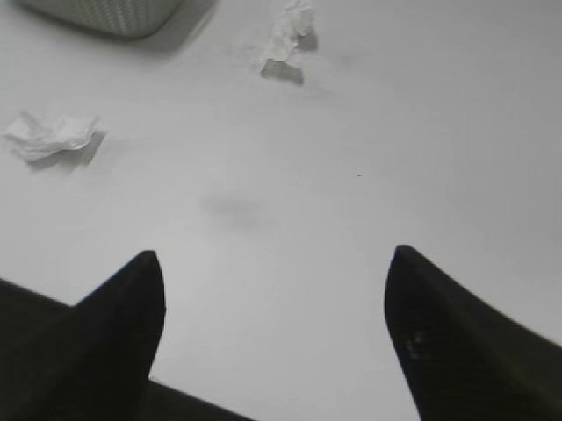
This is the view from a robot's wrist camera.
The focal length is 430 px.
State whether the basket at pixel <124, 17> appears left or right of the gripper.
Left.
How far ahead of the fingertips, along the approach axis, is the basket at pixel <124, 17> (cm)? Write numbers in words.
Thirty-six centimetres.
